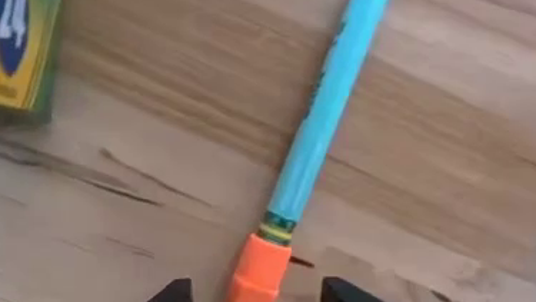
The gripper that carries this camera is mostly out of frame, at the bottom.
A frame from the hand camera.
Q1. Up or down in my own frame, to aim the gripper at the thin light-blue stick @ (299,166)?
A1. up

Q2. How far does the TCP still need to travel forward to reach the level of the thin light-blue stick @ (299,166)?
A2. 0.4 inches

